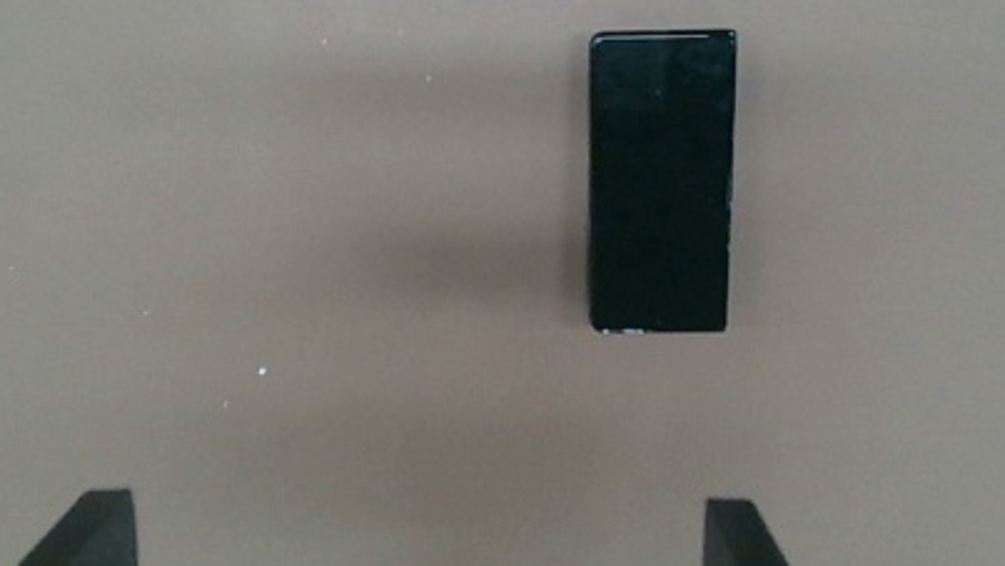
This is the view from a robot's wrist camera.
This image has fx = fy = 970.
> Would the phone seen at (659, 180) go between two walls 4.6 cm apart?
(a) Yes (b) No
(b) No
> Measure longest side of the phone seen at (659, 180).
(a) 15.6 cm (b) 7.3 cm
(a) 15.6 cm
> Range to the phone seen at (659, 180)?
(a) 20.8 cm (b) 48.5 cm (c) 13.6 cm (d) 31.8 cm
(b) 48.5 cm
